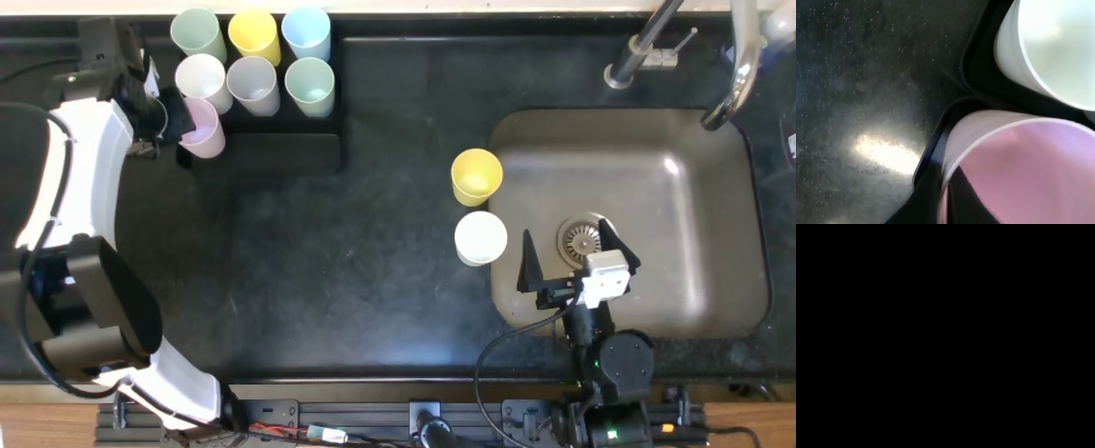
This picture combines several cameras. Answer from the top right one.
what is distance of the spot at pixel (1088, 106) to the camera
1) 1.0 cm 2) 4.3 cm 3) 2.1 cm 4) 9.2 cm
4
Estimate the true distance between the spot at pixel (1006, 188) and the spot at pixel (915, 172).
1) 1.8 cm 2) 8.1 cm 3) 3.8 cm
2
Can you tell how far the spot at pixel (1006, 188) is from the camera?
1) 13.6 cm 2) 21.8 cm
1
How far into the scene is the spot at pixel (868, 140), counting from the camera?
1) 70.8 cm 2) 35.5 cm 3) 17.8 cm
3
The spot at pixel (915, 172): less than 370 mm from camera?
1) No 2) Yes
2
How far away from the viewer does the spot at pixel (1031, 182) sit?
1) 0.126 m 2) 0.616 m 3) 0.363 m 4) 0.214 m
1
